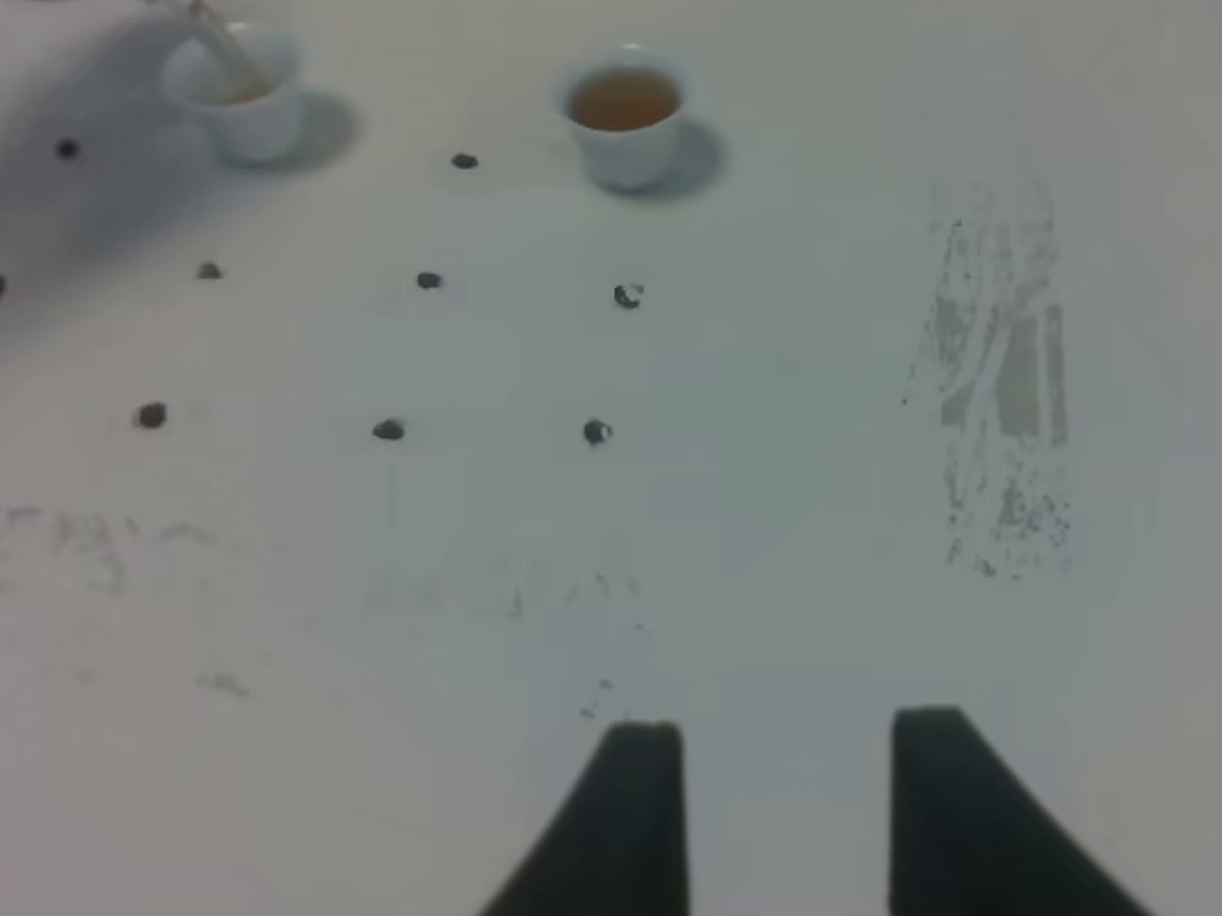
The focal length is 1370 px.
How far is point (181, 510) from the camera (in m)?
0.471
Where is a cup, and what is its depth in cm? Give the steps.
Location: (620, 103)
Edges: (603, 53), (662, 177)
Size in pixels = sqrt((662 - 603)**2 + (177 - 53)**2) = 137 px
Actual size ~ 5.4 cm
Depth = focal length * actual size / size in pixels = 1370 * 5.4 / 137 = 54.0 cm
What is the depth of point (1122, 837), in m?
0.377
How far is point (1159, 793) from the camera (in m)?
0.384
